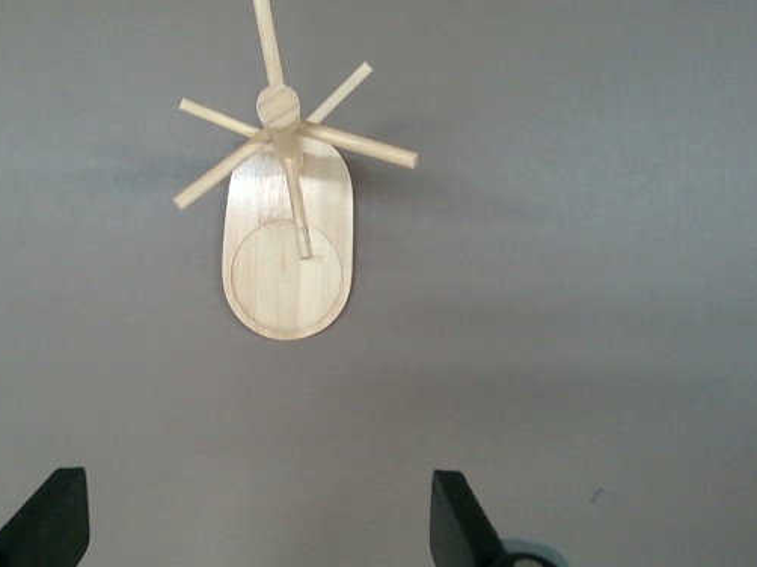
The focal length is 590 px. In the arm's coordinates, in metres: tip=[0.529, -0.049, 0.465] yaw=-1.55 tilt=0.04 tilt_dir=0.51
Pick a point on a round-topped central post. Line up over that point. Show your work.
Round-topped central post: at (279, 104)
Spot straight below the gripper: (294, 318)
Error right in the image: about 0.000 m
Error up in the image: about 0.154 m
Image right, in the arm's axes = (cos(yaw), sin(yaw)) = (cos(-1.55), sin(-1.55)) = (0.021, -1.000)
Image up, in the arm's axes = (-sin(yaw), cos(yaw)) = (1.000, 0.021)
Move = error right * image right + error up * image up = 0.000 * (0.021, -1.000) + 0.154 * (1.000, 0.021) = (0.154, 0.003) m
New position = tip + move = (0.529, -0.049) + (0.154, 0.003) = (0.683, -0.046) m
Length of the move = sqrt(0.154^2 + 0.003^2) = 0.154 m
Lined up before the move (within 0.02 m)? 0.154 >= 0.02, so no
